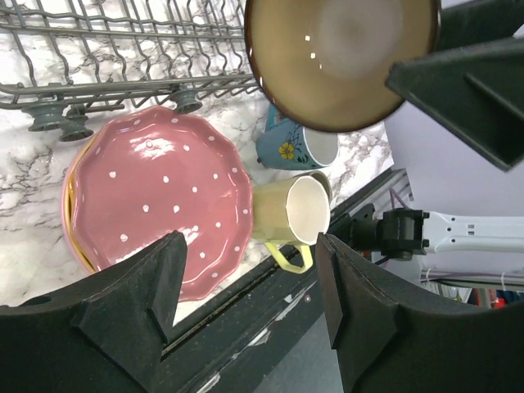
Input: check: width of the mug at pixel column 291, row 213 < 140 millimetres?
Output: Yes.
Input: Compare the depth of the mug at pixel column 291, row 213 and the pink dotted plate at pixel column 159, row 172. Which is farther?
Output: The mug.
